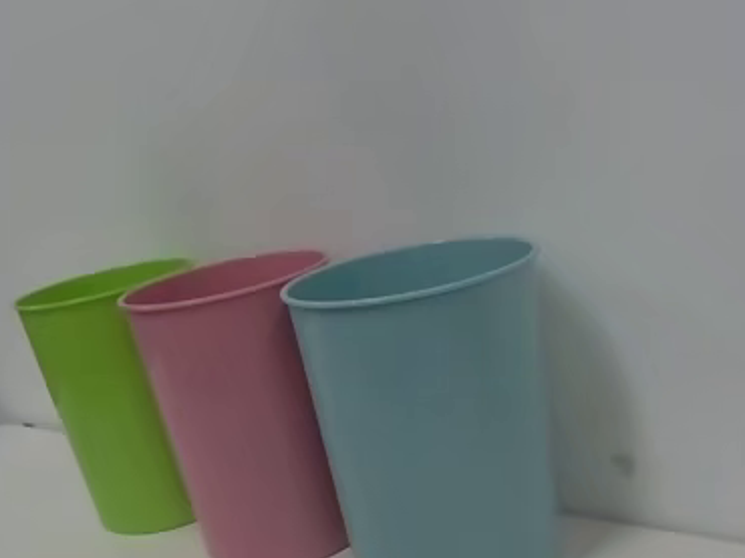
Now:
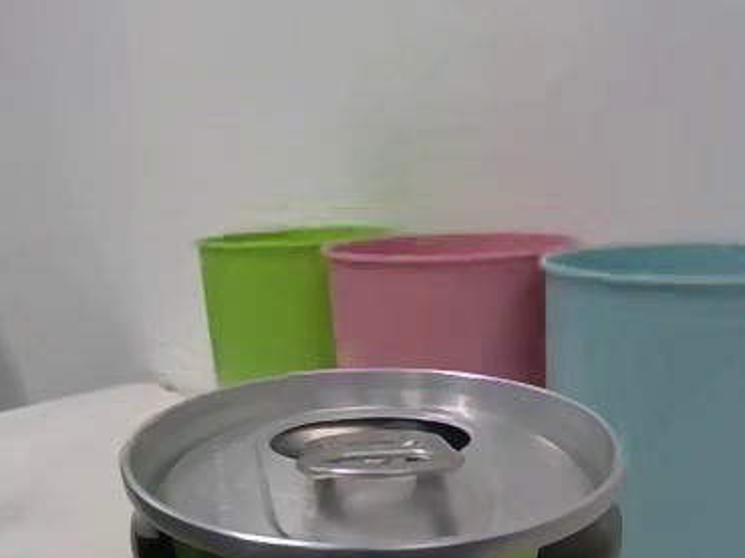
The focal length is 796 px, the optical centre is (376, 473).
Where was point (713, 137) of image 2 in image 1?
[410, 161]
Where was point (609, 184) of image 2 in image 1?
[345, 204]
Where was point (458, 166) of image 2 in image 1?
[228, 201]
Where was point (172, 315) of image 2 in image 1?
[16, 359]
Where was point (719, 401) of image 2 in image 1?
[415, 382]
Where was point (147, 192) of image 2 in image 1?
out of view
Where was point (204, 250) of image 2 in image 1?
[23, 312]
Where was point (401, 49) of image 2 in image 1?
[160, 107]
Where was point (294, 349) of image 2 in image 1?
[121, 383]
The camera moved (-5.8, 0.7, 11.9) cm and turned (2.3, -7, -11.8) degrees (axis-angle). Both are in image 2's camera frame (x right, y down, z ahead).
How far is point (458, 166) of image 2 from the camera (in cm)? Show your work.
Match in image 1: (228, 201)
Lens distortion: small
Corrected for the turn = (228, 201) rotated by (-2.3, 7, 11.8) degrees = (381, 225)
Parallax in x = 381 - 458 = -77 px
Pixels from centre = 381 - 376 = 5 px
Depth = (focal length × move right - pixels from centre × move ahead) / parallax = (796 × (-5.8) - 5 × 11.9) / (-77) = (-4616.8 - 59.5) / (-77) = -4676.3 / (-77) = 60.7 cm
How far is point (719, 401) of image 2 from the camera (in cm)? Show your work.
Match in image 1: (415, 382)
Lens distortion: small
Corrected for the turn = (415, 382) rotated by (-2.3, 7, 11.8) degrees = (527, 433)
Parallax in x = 527 - 719 = -192 px
Pixels from centre = 527 - 376 = 151 px
Depth = (focal length × move right - pixels from centre × move ahead) / parallax = (796 × (-5.8) - 151 × 11.9) / (-192) = (-4616.8 - 1796.9) / (-192) = -6413.7 / (-192) = 33.4 cm
